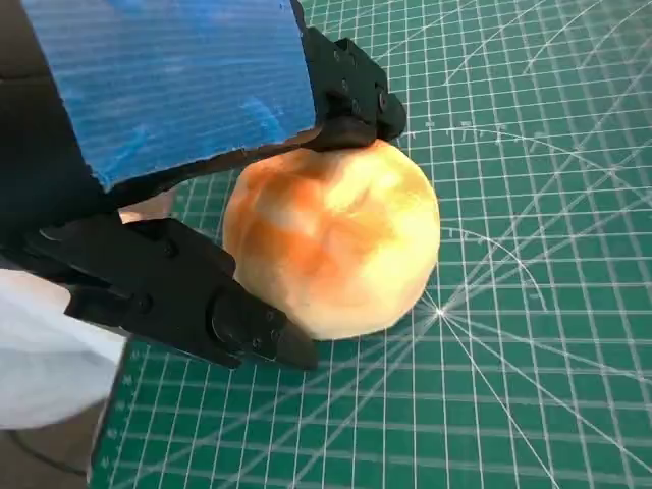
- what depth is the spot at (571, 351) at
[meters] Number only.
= 0.129
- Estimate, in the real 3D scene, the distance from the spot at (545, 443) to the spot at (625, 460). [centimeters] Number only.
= 2.0
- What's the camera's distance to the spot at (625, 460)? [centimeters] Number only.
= 11.3
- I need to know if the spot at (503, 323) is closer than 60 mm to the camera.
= nope
